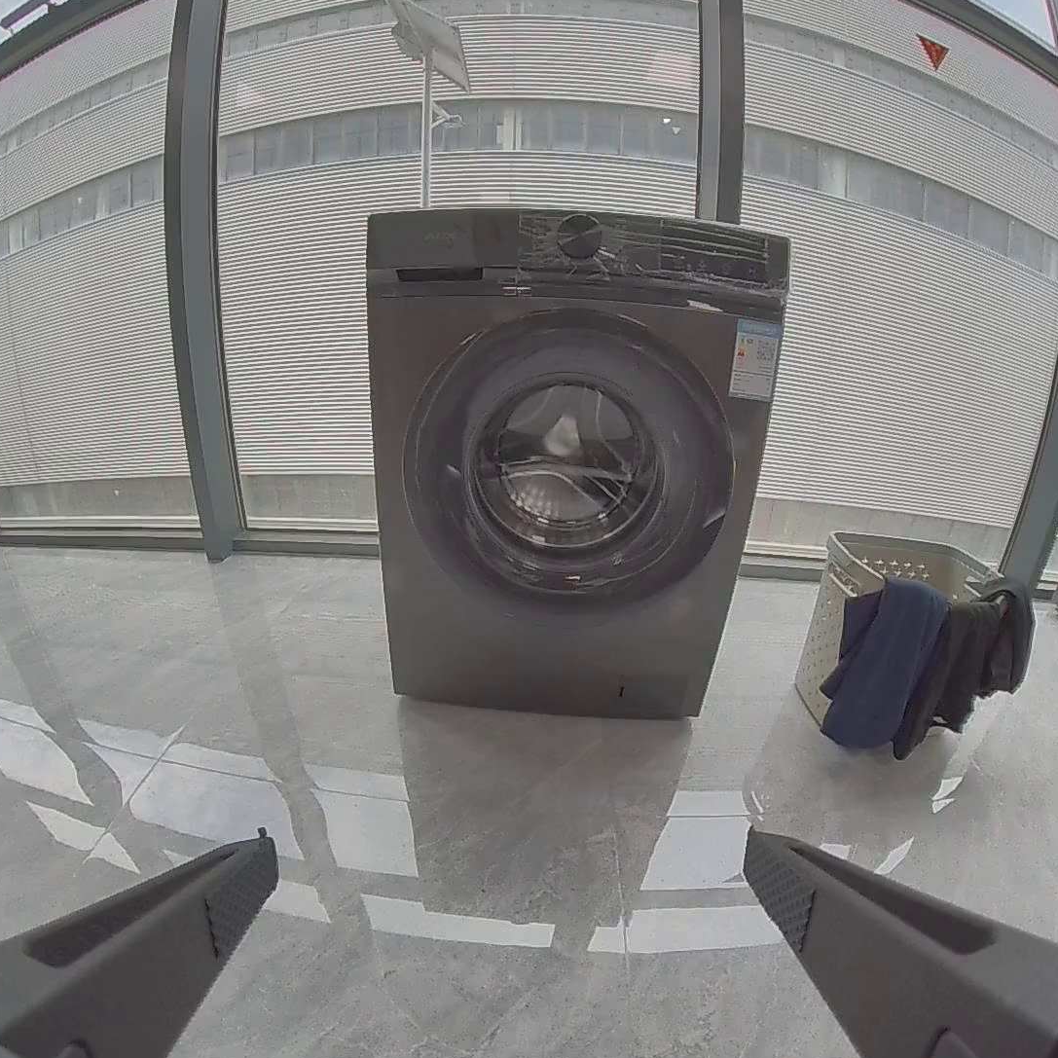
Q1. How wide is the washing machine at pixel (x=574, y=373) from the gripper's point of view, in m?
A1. It's about 0.578 m across.

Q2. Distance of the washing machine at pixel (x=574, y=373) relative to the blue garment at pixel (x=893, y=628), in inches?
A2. Approximately 25.6 in.

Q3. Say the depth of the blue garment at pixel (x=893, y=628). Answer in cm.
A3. Somewhere near 69.8 cm.

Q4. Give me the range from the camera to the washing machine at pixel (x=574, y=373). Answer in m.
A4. The depth is 0.667 m.

